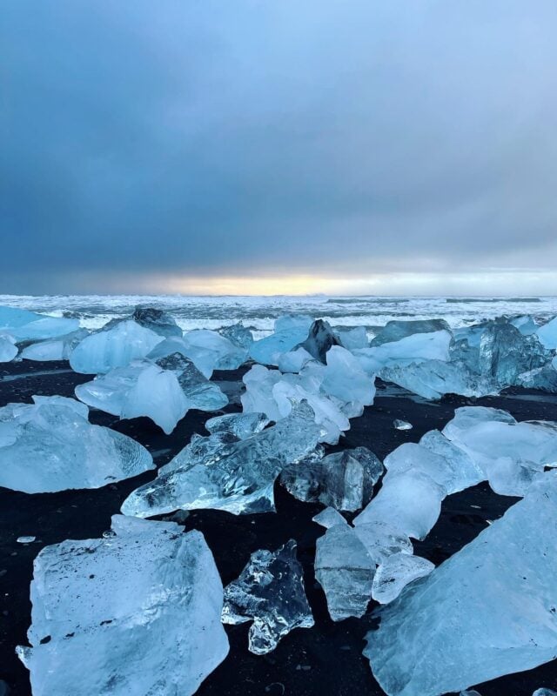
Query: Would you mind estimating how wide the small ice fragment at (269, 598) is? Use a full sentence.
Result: Measured across, the small ice fragment at (269, 598) comes to 29 cm.
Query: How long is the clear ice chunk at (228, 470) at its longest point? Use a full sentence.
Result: Tip to tip, the clear ice chunk at (228, 470) measures about 99 cm.
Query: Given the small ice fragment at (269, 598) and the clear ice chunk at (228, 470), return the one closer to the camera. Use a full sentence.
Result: Of the two, the small ice fragment at (269, 598) and the clear ice chunk at (228, 470), the one nearest the camera is the small ice fragment.
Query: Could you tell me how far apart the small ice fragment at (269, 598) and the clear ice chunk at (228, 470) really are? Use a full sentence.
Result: The vector from the small ice fragment at (269, 598) to the clear ice chunk at (228, 470) has a length of 80 cm.
